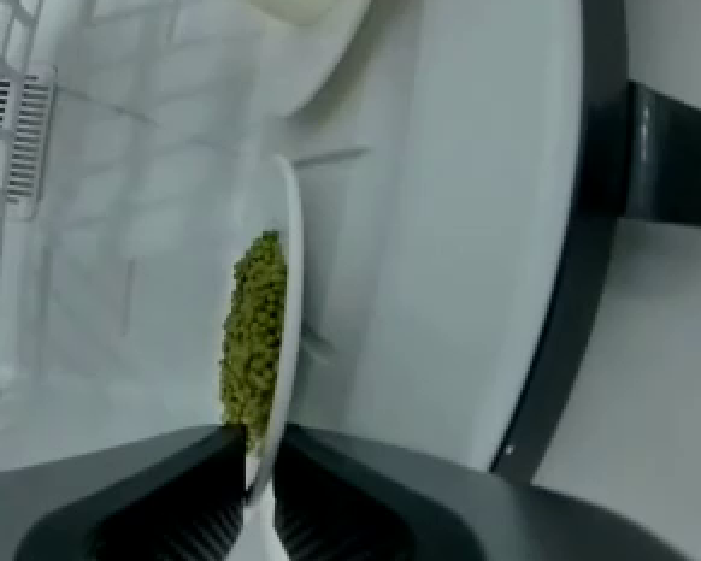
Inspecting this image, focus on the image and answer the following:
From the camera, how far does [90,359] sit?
0.695 ft

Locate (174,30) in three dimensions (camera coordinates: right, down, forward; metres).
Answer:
(-0.109, -0.167, 0.189)

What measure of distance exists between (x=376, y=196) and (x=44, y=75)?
232mm

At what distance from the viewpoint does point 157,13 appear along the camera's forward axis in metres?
0.181

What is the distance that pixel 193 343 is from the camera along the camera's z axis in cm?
24.2

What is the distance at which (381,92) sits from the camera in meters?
0.100

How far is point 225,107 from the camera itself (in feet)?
0.711

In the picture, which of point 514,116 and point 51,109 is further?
point 51,109

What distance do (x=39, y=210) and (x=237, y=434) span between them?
20.7cm

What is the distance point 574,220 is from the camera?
0.214 feet

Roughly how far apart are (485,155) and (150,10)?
24.1 centimetres

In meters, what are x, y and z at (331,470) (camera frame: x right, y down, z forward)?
(-0.003, 0.045, 0.083)

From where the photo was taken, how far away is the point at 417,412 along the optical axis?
0.295ft

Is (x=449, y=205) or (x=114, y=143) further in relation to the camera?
(x=114, y=143)

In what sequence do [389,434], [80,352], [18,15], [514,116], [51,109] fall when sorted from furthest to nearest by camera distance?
[80,352]
[51,109]
[18,15]
[389,434]
[514,116]

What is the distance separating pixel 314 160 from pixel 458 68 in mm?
75

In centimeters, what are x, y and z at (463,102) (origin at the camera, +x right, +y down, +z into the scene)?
(2.6, -3.8, 7.6)

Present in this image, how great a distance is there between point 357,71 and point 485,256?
7.8 cm

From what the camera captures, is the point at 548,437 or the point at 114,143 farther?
the point at 114,143

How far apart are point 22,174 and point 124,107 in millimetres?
82

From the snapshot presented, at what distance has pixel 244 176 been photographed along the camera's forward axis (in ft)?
0.763

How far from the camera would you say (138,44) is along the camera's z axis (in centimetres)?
18.1

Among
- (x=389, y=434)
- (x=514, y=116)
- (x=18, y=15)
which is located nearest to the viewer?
(x=514, y=116)
